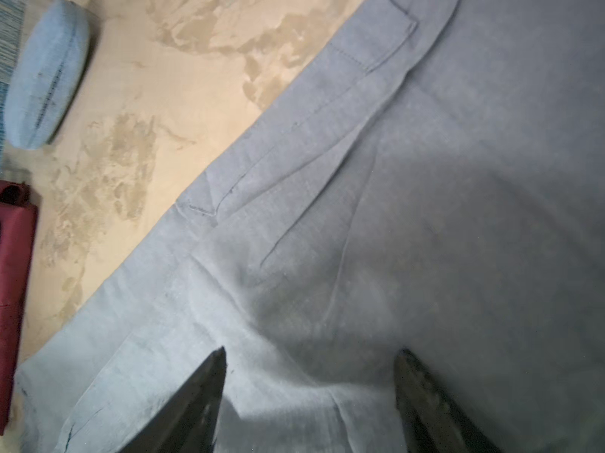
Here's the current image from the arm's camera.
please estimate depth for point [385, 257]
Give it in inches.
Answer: 4.1 in
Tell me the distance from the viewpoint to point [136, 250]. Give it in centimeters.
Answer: 19.7 cm
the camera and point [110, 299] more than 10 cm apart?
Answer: yes
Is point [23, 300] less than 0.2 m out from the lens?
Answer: no
